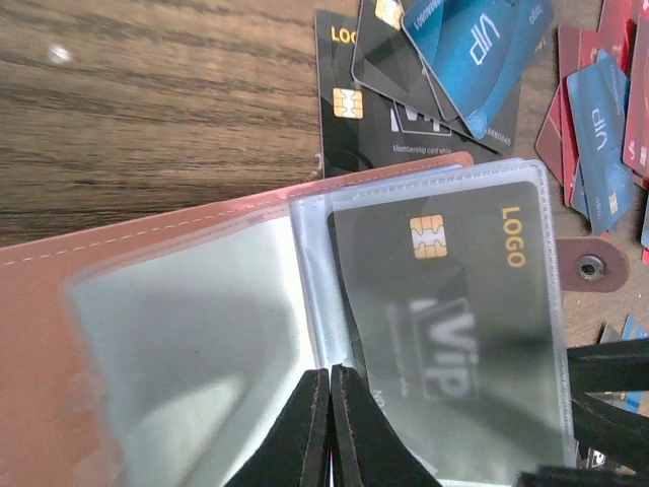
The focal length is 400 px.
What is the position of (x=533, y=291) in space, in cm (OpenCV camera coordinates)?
(5.0, 1.1, 9.7)

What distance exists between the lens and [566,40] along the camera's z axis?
18.8 cm

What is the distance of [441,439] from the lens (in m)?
0.111

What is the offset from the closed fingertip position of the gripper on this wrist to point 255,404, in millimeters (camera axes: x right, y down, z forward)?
(-22, 10, 18)

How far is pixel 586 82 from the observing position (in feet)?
0.647

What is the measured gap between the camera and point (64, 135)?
3.34 inches

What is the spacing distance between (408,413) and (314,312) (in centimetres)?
3.8

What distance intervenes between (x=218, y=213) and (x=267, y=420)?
6.1 cm

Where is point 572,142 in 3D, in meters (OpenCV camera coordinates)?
(0.123, -0.052, 0.198)

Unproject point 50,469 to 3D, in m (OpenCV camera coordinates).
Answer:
(-0.061, 0.049, 0.086)

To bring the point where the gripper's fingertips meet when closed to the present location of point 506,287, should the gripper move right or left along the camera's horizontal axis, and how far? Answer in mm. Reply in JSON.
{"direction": "right", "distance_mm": 44}

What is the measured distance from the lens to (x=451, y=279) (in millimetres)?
102

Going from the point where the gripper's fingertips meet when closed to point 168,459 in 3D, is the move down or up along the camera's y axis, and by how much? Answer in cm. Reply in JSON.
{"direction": "down", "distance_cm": 2.0}

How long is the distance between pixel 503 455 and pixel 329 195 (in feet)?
0.284

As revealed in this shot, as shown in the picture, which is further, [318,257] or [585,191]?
[585,191]

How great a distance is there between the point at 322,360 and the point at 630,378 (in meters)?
0.079

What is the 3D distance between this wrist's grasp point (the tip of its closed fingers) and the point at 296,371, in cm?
2.5

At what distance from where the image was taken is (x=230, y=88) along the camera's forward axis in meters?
0.104

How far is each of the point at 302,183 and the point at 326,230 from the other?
0.058 feet

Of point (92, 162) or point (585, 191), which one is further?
point (585, 191)

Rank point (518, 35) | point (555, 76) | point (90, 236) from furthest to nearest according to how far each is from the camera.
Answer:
point (555, 76)
point (518, 35)
point (90, 236)

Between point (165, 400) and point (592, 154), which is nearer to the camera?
point (165, 400)

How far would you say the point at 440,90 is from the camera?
0.142 metres

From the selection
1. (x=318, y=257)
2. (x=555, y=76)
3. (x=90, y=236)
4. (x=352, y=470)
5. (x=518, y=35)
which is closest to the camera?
(x=352, y=470)

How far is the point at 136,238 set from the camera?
0.300ft

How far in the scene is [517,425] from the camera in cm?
10.6

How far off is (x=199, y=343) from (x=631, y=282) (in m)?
0.264
